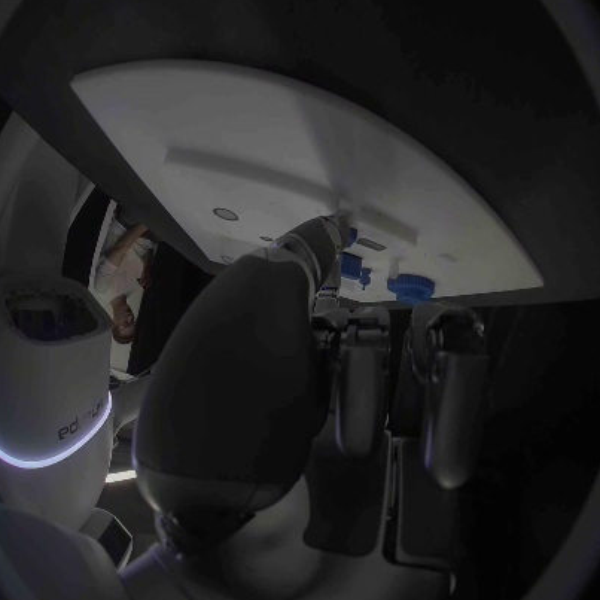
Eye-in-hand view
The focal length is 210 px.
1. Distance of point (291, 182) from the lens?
It's roughly 105 millimeters from the lens.
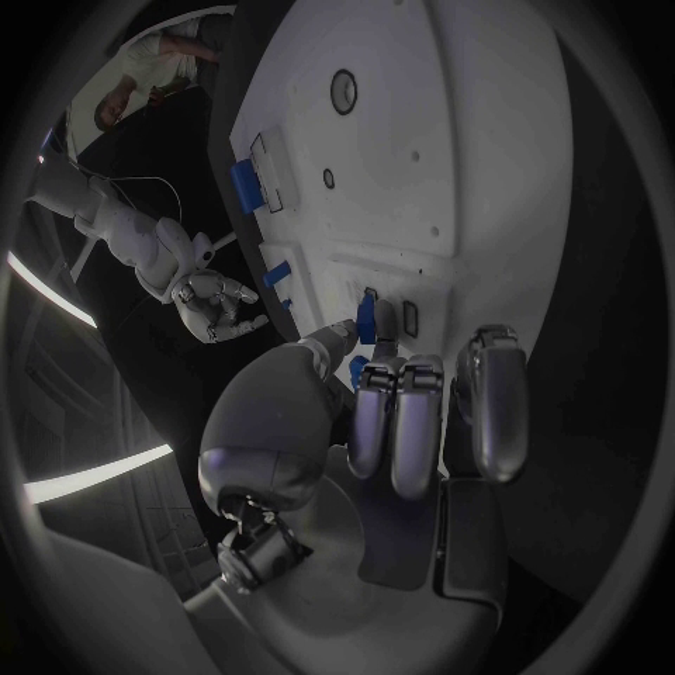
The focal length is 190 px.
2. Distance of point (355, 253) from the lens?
It's roughly 155 millimeters from the lens.
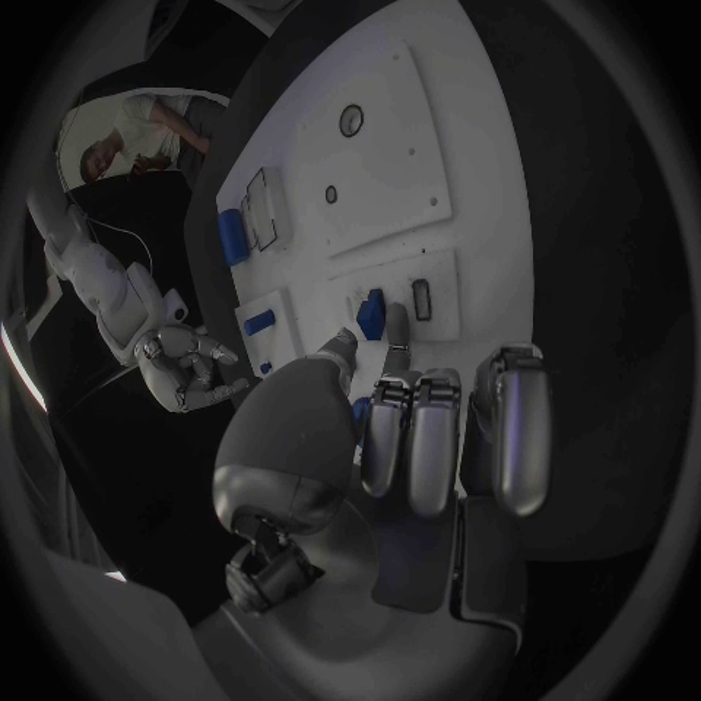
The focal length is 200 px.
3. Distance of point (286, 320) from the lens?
It's roughly 227 millimeters from the lens.
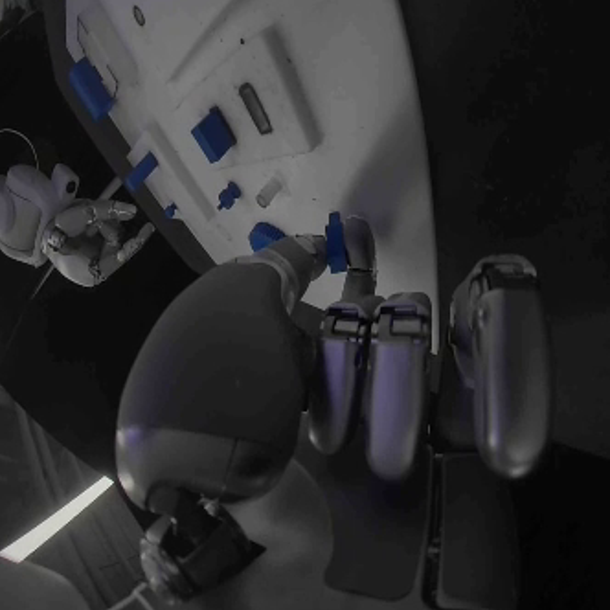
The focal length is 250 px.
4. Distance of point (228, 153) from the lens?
It's roughly 155 millimeters from the lens.
